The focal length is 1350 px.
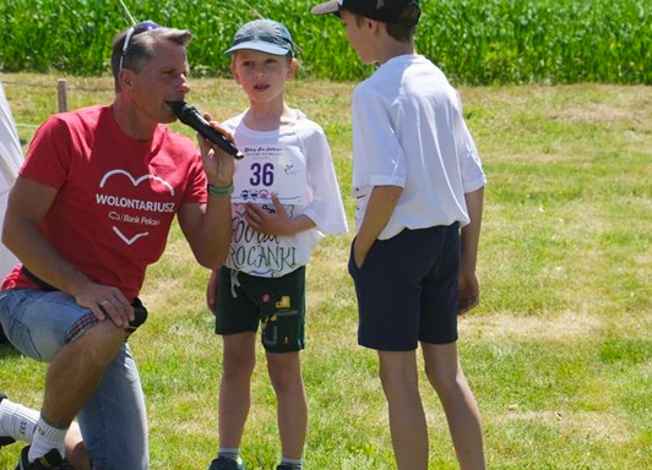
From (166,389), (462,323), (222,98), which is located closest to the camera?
(166,389)

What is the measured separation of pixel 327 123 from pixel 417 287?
11024 mm

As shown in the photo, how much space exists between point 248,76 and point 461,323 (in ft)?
11.1

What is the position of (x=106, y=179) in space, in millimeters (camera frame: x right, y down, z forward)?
(-765, -194, 4662)

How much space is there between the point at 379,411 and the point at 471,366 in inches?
36.3

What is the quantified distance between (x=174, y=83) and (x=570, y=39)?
15172 mm

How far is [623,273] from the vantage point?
8979mm

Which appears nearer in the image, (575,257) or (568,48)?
(575,257)

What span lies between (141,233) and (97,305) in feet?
1.09

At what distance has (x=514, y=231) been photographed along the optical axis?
10164mm

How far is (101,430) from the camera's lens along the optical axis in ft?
16.4

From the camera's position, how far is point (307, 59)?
62.3 feet

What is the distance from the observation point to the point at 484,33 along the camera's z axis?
19.2m

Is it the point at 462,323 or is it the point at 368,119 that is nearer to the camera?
the point at 368,119

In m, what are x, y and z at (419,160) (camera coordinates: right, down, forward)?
(0.29, -0.23, 4.19)

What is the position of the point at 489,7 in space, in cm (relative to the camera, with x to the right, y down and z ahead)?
(249, -346, 2069)

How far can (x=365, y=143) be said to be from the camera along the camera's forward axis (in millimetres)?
4172

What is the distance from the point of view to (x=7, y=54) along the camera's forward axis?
19198mm

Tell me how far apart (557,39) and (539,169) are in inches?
267

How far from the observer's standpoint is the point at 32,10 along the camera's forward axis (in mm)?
19789

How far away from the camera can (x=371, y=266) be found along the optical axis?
4314 millimetres

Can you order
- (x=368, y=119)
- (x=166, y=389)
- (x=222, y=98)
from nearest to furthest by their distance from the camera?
(x=368, y=119), (x=166, y=389), (x=222, y=98)

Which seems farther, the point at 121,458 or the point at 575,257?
the point at 575,257
